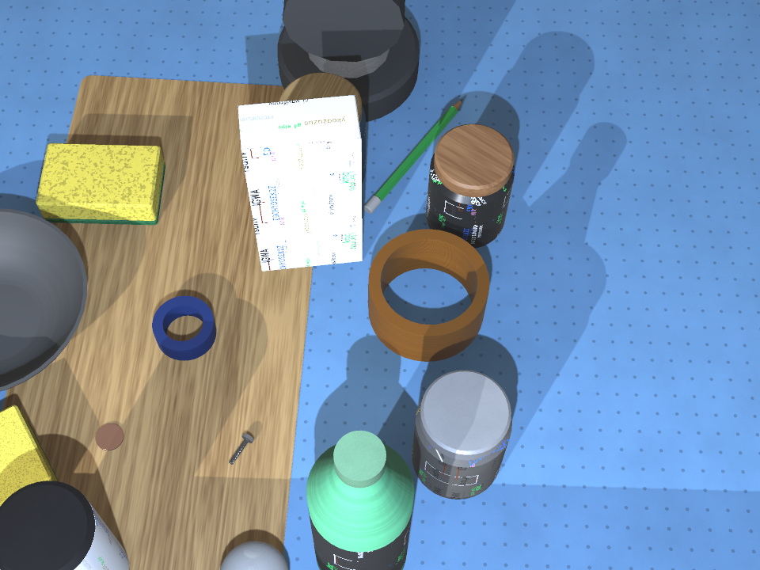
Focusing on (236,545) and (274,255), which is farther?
(274,255)

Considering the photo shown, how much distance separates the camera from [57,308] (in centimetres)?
88.8

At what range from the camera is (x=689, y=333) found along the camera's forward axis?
0.894 meters

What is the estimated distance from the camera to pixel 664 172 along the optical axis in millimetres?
969

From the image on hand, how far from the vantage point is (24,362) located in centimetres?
86.8

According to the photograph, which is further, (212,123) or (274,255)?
(212,123)

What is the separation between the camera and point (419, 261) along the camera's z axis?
0.909 meters

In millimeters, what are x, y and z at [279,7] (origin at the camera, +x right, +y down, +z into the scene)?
(-96, -266, 1053)

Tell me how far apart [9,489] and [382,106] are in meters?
0.446

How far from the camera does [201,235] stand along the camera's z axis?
93.2 centimetres

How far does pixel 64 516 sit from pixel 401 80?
0.480 metres

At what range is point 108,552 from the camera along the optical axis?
72.8 centimetres

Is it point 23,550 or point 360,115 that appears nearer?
point 23,550

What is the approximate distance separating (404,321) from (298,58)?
0.282m

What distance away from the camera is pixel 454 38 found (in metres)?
1.038

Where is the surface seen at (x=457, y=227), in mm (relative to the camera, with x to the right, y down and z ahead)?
(63, -47, 895)

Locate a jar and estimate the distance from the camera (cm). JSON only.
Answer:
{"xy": [470, 184], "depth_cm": 84.7}

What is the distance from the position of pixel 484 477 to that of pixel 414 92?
0.385 m
